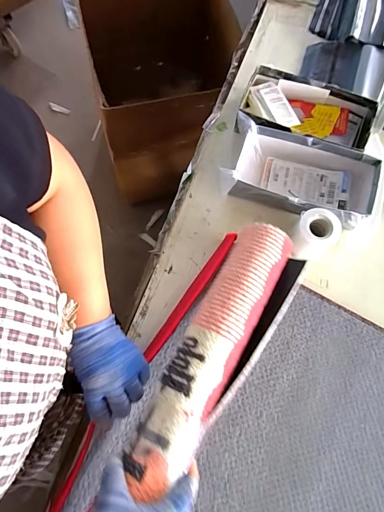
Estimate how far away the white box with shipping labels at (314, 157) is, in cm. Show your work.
Opposite edges: (237, 153), (375, 195)
Real size ≈ 23.7 cm
Size in pixels = √((375 − 237)² + (195 − 153)²) = 144 px
Focal length ≈ 330 px
Distance from the camera = focal length × real size ÷ size in pixels = 330 × 23.7 ÷ 144 = 54.3 cm
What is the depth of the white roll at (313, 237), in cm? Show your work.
Opposite edges: (315, 207), (315, 259)
Real size ≈ 7.9 cm
Size in pixels = 259 − 207 = 52 px
Distance from the camera = focal length × real size ÷ size in pixels = 330 × 7.9 ÷ 52 = 50.1 cm
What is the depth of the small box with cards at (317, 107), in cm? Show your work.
Opposite edges: (245, 89), (371, 126)
Real size ≈ 22.8 cm
Size in pixels = √((371 − 245)² + (126 − 89)²) = 131 px
Distance from the camera = focal length × real size ÷ size in pixels = 330 × 22.8 ÷ 131 = 57.4 cm
